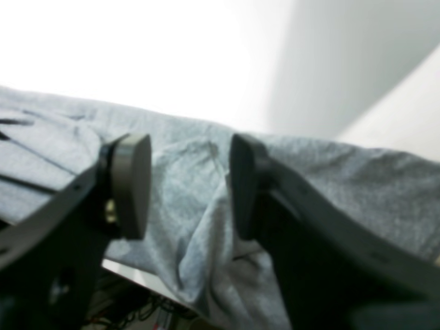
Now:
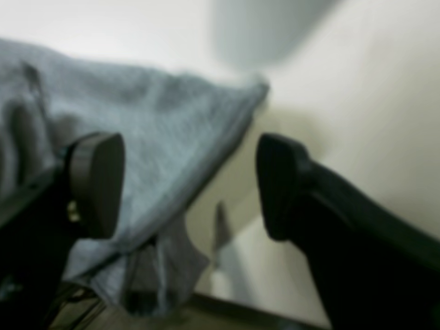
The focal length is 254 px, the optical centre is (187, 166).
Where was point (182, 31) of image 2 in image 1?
[244, 109]
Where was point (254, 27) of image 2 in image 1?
[301, 116]
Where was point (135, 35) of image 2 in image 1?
[207, 106]
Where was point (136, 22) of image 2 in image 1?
[210, 96]
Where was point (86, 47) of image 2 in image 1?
[167, 107]
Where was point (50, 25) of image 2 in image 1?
[141, 86]
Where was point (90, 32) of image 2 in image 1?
[172, 97]
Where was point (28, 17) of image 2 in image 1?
[125, 77]
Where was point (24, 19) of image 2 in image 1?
[121, 78]
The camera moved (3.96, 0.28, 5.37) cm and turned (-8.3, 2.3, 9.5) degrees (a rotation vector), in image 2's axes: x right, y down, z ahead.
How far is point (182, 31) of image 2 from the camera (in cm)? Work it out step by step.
In image 1: (244, 109)
Lens distortion: small
Corrected for the turn = (244, 109) rotated by (8.3, -2.3, -9.5) degrees = (222, 61)
Disparity in x = 222 − 182 = 40 px
Pixels from centre = 222 − 187 = 35 px
Depth = (focal length × move right − pixels from centre × move ahead) ÷ disparity = (254 × 3.96 − 35 × 5.37) ÷ 40 = (1005.84 − 187.95) ÷ 40 = 817.89 ÷ 40 = 20.4 cm
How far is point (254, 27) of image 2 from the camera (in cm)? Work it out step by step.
In image 1: (301, 116)
Lens distortion: small
Corrected for the turn = (301, 116) rotated by (8.3, -2.3, -9.5) degrees = (281, 60)
Disparity in y = 60 − 27 = 33 px
Pixels from centre = 60 − 166 = -106 px
Depth = (focal length × move down − pixels from centre × move ahead) ÷ disparity = (254 × 0.28 − (-106) × 5.37) ÷ 33 = (71.12 − (-569.22)) ÷ 33 = 640.34 ÷ 33 = 19.4 cm
